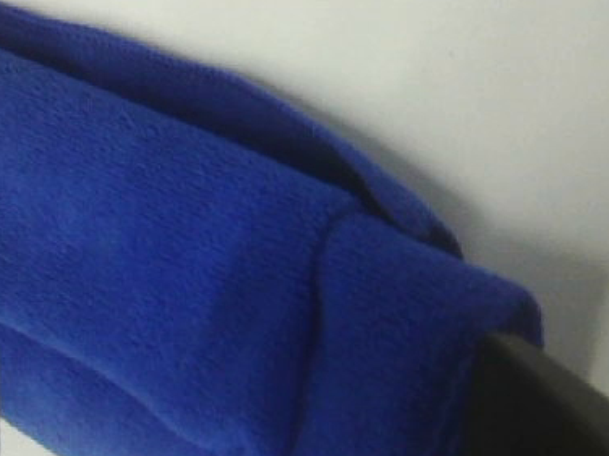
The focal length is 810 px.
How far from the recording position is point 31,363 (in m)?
0.170

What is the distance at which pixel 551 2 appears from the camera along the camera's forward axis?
0.167 metres

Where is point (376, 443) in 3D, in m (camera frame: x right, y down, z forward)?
(0.011, 0.034, 0.134)

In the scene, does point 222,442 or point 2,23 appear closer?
point 222,442

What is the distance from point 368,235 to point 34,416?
0.083 meters

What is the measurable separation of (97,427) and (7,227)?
4.5 cm

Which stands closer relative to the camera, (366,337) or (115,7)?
(366,337)

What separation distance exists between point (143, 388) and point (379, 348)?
1.75 inches

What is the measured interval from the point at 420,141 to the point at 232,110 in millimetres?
42

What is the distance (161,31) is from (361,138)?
0.186 ft

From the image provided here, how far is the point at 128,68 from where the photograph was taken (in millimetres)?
189

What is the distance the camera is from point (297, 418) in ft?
0.465

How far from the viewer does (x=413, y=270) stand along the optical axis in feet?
0.455

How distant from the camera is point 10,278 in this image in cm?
15.8

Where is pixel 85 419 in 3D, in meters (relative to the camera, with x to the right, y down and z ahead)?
(-0.045, 0.039, 0.166)

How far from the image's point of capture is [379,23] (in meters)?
0.177

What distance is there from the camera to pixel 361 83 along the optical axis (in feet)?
0.590

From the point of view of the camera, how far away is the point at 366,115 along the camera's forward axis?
0.180 metres

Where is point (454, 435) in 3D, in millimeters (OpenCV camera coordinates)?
(23, 32, 132)

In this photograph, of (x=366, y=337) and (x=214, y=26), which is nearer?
(x=366, y=337)

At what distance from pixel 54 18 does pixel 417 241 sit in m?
0.114
